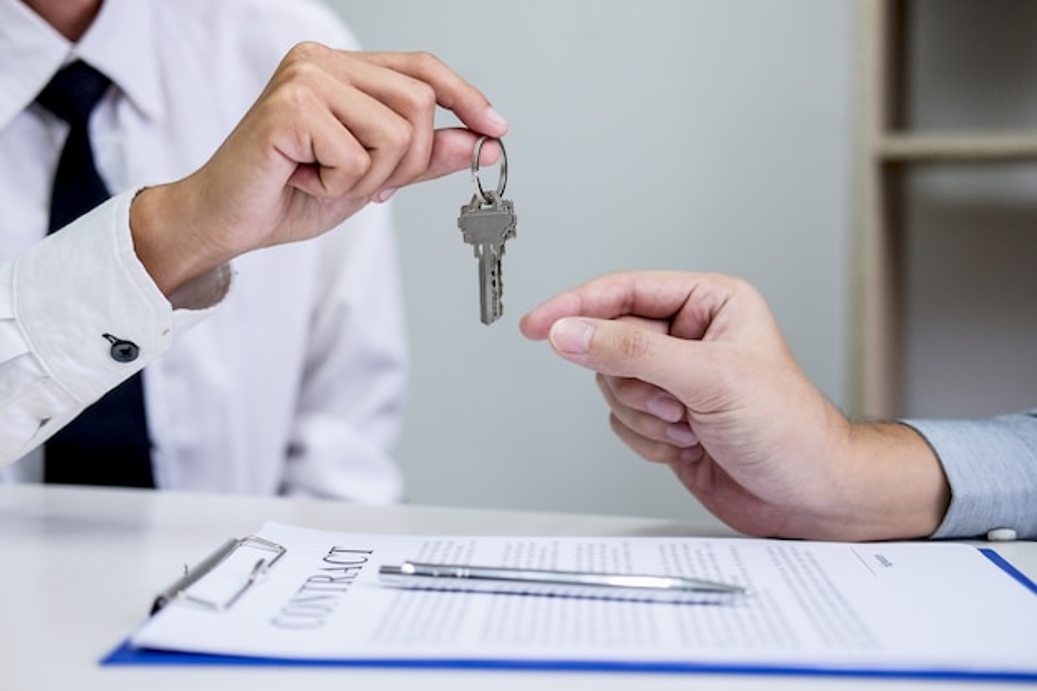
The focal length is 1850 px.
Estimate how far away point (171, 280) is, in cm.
86.0
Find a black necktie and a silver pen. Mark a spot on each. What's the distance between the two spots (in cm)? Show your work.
Black necktie: at (123, 406), depth ~ 105.5 cm
Silver pen: at (557, 582), depth ~ 70.0 cm
Gap in the image plane ~ 24.6 cm
Depth gap = 105.5 - 70.0 = 35.5 cm
Distance = sqrt(gap in the image plane**2 + depth gap**2) = sqrt(24.6**2 + 35.5**2) = 43.2 cm
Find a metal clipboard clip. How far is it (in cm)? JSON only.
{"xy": [212, 565], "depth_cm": 71.7}
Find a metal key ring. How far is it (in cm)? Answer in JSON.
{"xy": [476, 171], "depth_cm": 84.2}
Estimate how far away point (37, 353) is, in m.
0.833
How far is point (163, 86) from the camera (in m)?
1.143
